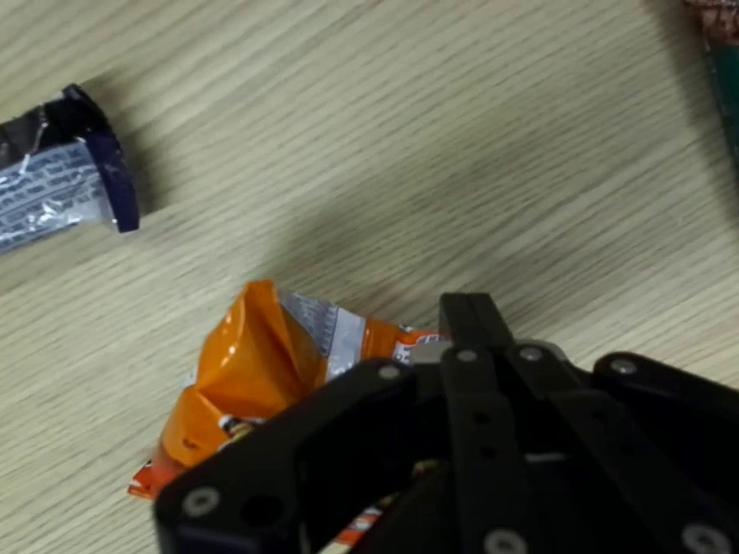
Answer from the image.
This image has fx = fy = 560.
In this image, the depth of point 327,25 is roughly 0.18 meters.
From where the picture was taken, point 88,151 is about 0.17 meters away.
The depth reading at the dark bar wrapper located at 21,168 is 0.17 meters.
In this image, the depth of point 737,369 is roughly 0.20 meters.
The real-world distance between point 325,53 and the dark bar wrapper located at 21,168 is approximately 0.10 meters.
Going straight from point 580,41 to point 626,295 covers 0.09 meters.
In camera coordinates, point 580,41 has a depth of 0.18 meters.
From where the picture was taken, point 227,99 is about 0.18 meters away.
